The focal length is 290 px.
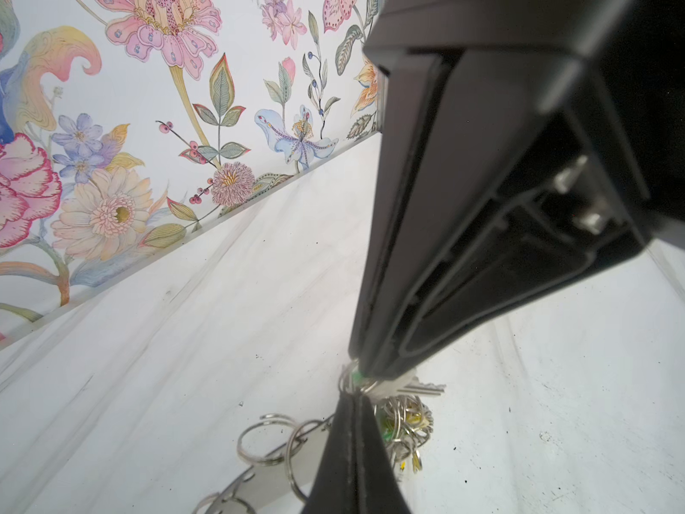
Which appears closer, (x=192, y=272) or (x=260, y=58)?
(x=192, y=272)

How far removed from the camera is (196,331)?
0.373 m

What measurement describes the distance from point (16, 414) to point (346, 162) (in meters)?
0.600

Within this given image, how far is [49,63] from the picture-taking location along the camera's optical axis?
331 mm

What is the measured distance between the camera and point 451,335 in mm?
88

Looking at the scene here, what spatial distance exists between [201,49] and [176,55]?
0.038 m

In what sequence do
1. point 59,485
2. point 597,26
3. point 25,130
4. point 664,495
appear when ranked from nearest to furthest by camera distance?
point 597,26
point 664,495
point 59,485
point 25,130

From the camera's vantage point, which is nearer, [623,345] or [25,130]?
[623,345]

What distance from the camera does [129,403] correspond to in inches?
12.49

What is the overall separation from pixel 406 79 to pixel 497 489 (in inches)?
12.14

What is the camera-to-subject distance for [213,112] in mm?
481

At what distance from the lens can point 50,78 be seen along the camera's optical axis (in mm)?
337

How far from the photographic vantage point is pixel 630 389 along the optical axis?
0.942 feet

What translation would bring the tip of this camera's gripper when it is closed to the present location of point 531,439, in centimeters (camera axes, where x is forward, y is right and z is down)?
(17.0, 17.3, 11.1)

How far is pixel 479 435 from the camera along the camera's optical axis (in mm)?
271

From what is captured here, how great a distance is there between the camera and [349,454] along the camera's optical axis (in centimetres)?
6.9

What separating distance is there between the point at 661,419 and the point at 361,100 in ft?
2.425

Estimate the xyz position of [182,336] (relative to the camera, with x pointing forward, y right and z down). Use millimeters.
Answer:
(370, -199, 92)

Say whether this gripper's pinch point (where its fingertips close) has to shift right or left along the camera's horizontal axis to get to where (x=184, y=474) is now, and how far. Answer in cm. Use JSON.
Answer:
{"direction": "left", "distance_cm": 14.5}

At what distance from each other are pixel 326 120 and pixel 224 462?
0.620 m

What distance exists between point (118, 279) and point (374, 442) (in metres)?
0.530

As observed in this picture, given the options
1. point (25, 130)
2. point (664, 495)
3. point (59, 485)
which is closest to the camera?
point (664, 495)

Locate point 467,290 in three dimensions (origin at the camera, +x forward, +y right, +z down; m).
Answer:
(0.086, 0.038, 0.009)

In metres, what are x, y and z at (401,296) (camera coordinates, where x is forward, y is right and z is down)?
(0.069, 0.014, 0.009)

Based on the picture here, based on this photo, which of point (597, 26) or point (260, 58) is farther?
point (260, 58)

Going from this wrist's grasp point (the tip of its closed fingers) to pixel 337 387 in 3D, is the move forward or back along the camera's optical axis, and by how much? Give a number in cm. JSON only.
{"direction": "forward", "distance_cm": 21.5}

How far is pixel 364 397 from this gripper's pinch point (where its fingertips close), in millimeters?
10
